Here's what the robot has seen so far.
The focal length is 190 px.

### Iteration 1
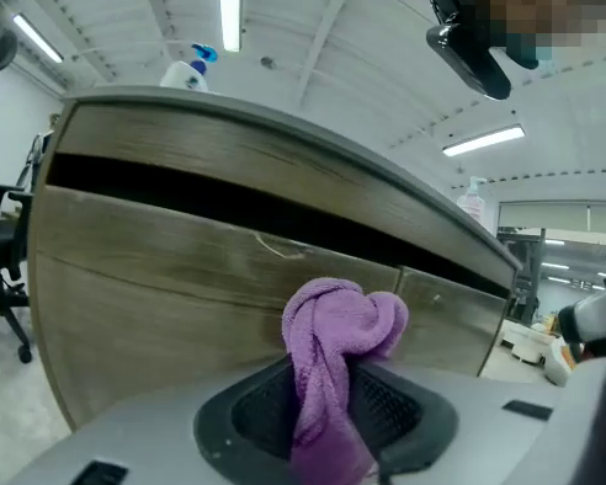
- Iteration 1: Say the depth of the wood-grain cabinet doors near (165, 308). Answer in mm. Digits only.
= 123

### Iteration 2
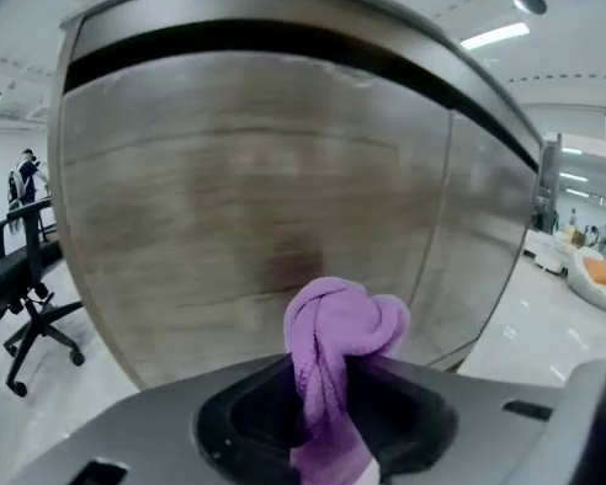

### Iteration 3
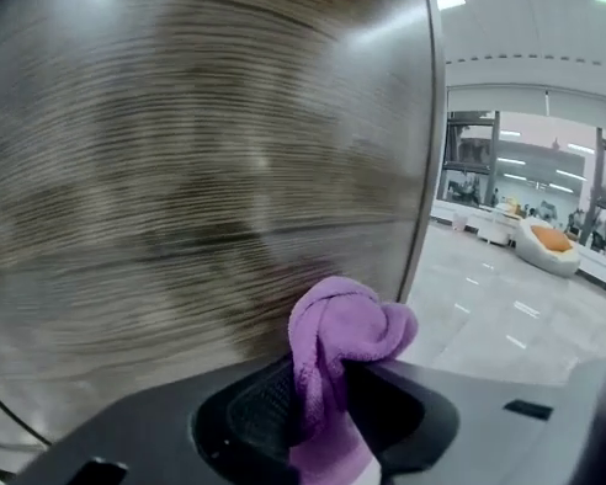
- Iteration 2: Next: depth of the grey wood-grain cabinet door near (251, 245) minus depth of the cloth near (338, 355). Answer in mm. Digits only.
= 72
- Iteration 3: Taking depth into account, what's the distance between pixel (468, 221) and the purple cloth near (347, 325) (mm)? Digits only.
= 3541
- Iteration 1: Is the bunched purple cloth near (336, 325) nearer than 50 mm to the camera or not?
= No.
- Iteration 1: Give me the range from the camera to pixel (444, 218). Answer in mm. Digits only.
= 187
